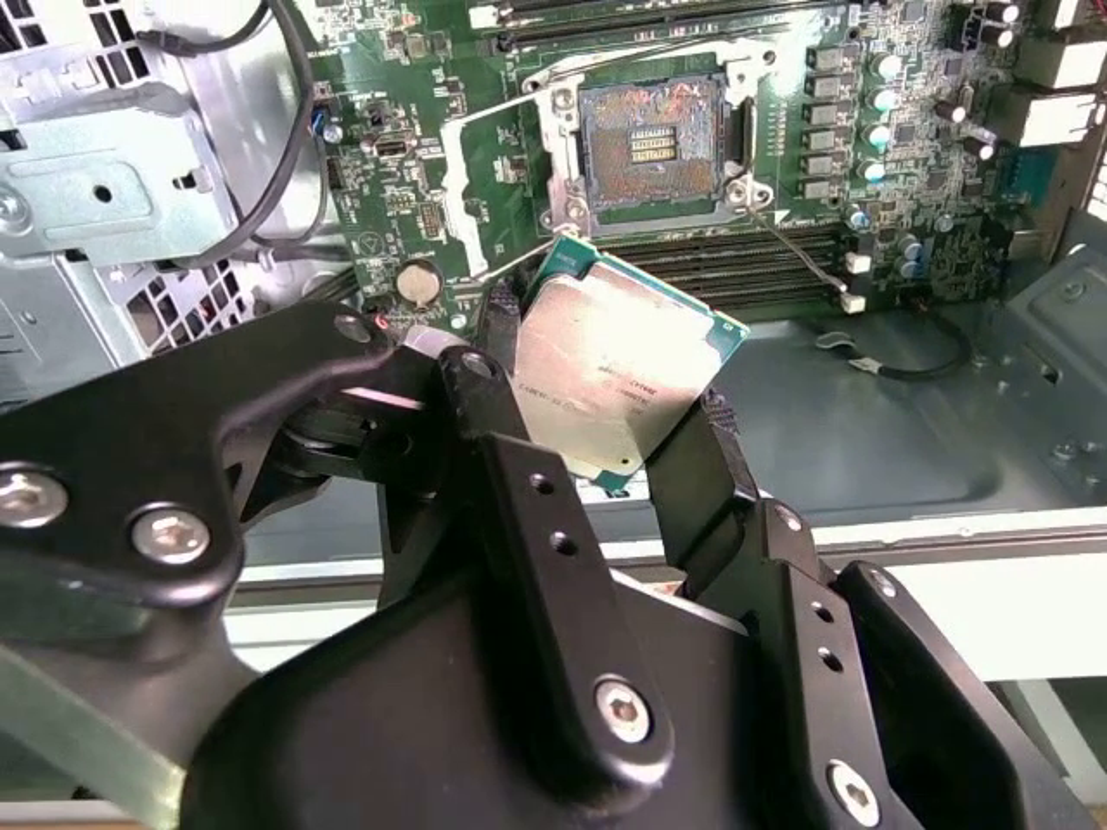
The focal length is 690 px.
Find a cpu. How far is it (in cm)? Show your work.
Position in the image: (623, 370)
Edges: (520, 323), (686, 413)
Apparent size = sqrt((686 - 520)^2 + (413 - 323)^2) = 189 px
Real size ≈ 4.2 cm
Depth = focal length * real size / apparent size = 690 * 4.2 / 189 = 15.3 cm
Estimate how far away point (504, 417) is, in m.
0.10
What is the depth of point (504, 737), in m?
0.06
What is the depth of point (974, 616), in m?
0.23
